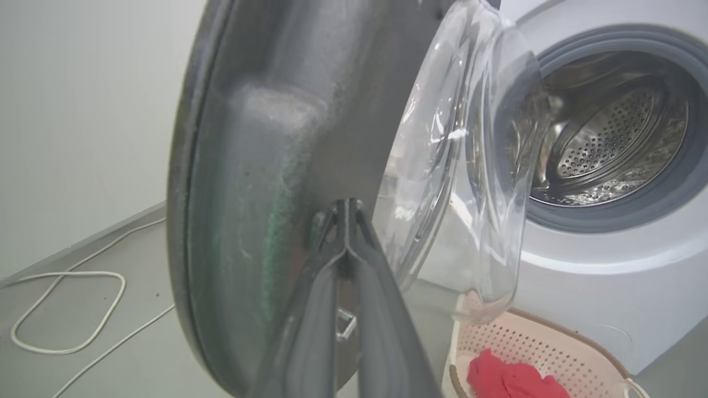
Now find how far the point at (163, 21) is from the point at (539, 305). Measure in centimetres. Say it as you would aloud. one hundred nineteen centimetres
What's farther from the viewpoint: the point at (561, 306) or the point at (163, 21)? the point at (163, 21)
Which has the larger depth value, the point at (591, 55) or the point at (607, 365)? the point at (607, 365)
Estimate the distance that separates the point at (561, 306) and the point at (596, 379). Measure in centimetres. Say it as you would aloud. fourteen centimetres
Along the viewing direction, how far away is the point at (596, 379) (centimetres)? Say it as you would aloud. forty-eight centimetres
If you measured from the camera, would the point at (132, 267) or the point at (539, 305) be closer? the point at (539, 305)
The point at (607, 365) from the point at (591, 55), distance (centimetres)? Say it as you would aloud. fifty-four centimetres
